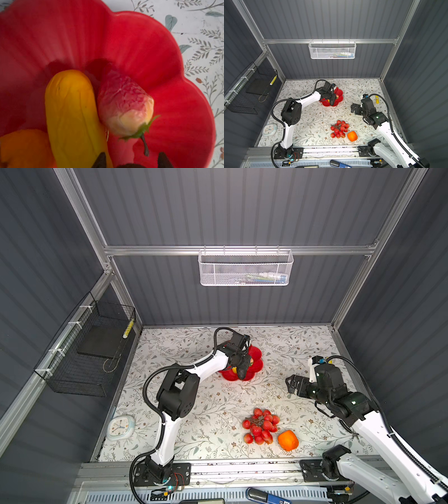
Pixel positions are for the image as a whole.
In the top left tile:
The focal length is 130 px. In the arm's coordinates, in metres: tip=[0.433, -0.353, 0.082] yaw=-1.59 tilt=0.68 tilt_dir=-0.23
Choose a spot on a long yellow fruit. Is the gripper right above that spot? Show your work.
Long yellow fruit: pixel (72, 119)
Where the gripper would land: (131, 158)
Offset right in the picture ≈ -0.044 m
Offset up in the picture ≈ 0.026 m
Picture right, in the arm's axes = (cos(yaw), sin(yaw)) = (cos(-1.59), sin(-1.59)) = (-0.019, -1.000)
Picture up, in the arm's axes = (-sin(yaw), cos(yaw)) = (1.000, -0.019)
Move = offset right * picture right + offset up * picture up = -0.044 * (-0.019, -1.000) + 0.026 * (1.000, -0.019) = (0.027, 0.044) m
Target = tip + move = (0.433, -0.353) + (0.027, 0.044) = (0.460, -0.309) m
Length of the move = sqrt(0.027^2 + 0.044^2) = 0.052 m
Lined up (within 0.02 m)? 0.052 >= 0.02, so no
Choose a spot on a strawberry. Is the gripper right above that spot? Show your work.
Strawberry: pixel (124, 103)
Where the gripper would land: (131, 158)
Offset right in the picture ≈ -0.006 m
Offset up in the picture ≈ 0.037 m
Picture right, in the arm's axes = (cos(yaw), sin(yaw)) = (cos(-1.59), sin(-1.59)) = (-0.019, -1.000)
Picture up, in the arm's axes = (-sin(yaw), cos(yaw)) = (1.000, -0.019)
Move = offset right * picture right + offset up * picture up = -0.006 * (-0.019, -1.000) + 0.037 * (1.000, -0.019) = (0.037, 0.005) m
Target = tip + move = (0.433, -0.353) + (0.037, 0.005) = (0.470, -0.348) m
Length of the move = sqrt(0.037^2 + 0.005^2) = 0.037 m
Lined up (within 0.02 m)? 0.037 >= 0.02, so no
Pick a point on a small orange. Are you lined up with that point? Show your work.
Small orange: pixel (13, 166)
Where the gripper would land: (131, 158)
Offset right in the picture ≈ -0.086 m
Offset up in the picture ≈ -0.006 m
Picture right, in the arm's axes = (cos(yaw), sin(yaw)) = (cos(-1.59), sin(-1.59)) = (-0.019, -1.000)
Picture up, in the arm's axes = (-sin(yaw), cos(yaw)) = (1.000, -0.019)
Move = offset right * picture right + offset up * picture up = -0.086 * (-0.019, -1.000) + (-0.006) * (1.000, -0.019) = (-0.004, 0.086) m
Target = tip + move = (0.433, -0.353) + (-0.004, 0.086) = (0.429, -0.267) m
Length of the move = sqrt((-0.004)^2 + 0.086^2) = 0.086 m
Lined up (within 0.02 m)? 0.086 >= 0.02, so no
